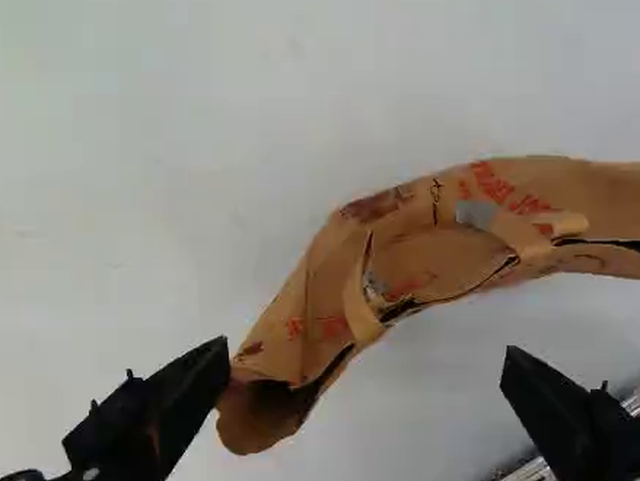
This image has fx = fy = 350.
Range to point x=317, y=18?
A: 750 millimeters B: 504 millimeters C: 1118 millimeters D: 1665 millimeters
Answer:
B: 504 millimeters
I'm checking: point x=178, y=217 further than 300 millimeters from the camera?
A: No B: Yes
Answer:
B: Yes
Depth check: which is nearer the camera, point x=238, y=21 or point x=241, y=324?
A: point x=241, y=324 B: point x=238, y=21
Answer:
B: point x=238, y=21
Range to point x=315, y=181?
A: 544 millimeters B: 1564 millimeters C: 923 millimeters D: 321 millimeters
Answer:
A: 544 millimeters
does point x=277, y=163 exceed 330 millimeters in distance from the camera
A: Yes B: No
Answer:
A: Yes
